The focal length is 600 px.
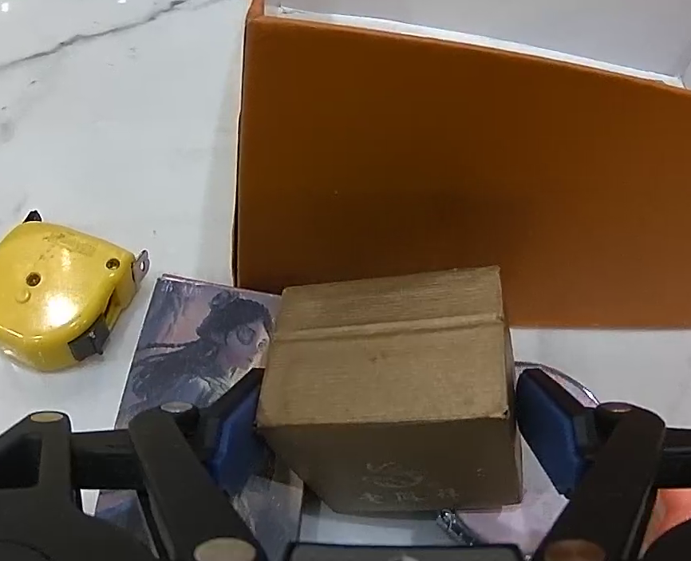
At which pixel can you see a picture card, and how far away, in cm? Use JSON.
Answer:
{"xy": [198, 338], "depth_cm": 17.8}

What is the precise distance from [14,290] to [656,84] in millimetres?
205

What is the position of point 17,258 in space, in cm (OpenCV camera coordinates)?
(-11.6, -0.6, 18.7)

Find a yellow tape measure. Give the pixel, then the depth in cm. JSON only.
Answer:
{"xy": [51, 296], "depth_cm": 18.2}

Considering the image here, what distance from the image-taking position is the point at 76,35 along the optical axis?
297 millimetres

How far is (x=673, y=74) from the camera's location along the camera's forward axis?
36.4 cm

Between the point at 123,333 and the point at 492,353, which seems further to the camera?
the point at 123,333

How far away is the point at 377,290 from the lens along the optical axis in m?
0.145

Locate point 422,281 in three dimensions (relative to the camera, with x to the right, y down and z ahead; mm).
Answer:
(19, 0, 143)

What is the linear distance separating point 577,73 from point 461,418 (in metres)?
0.085

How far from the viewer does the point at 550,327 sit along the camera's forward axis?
228 millimetres

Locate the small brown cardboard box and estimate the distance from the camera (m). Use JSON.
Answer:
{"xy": [391, 384], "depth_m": 0.127}

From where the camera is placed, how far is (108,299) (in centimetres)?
18.9

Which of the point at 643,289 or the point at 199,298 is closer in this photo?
the point at 199,298

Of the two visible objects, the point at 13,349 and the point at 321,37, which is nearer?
the point at 321,37

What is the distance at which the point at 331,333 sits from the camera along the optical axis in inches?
5.51

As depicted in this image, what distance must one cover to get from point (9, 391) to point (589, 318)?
0.218 m

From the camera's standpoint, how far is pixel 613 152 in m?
0.150

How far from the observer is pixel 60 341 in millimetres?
176

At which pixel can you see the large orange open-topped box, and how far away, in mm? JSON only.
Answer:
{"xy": [559, 216], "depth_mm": 172}

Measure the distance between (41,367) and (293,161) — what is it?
0.370ft
